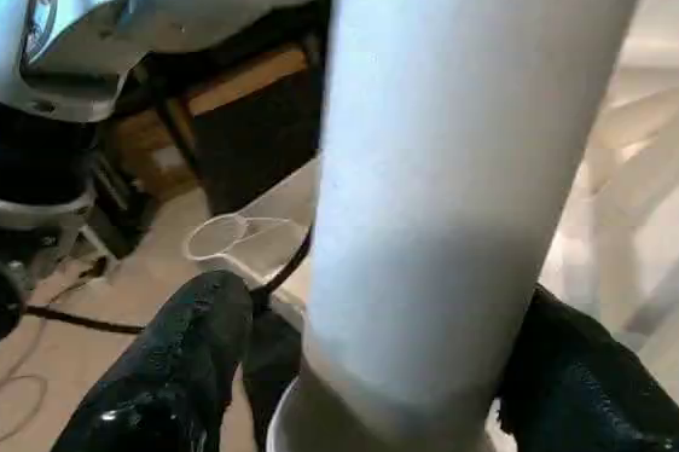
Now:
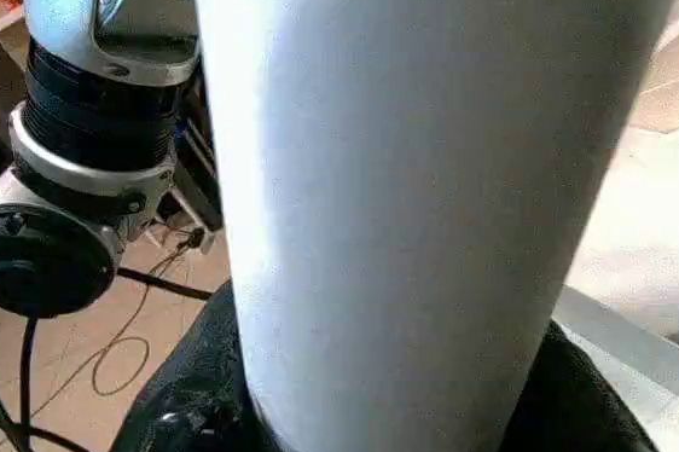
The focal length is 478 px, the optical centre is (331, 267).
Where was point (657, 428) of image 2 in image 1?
hidden
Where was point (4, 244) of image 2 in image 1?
out of view
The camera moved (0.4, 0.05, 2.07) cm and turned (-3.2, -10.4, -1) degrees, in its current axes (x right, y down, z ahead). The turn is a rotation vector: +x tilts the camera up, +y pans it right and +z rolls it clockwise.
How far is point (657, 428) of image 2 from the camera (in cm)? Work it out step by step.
Same point in image 1: hidden, so can't triangulate
Depth by eye ≈ 17.3 cm
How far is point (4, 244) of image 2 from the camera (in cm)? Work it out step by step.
Same point in image 1: out of view, so can't triangulate
Depth by eye ≈ 22.7 cm
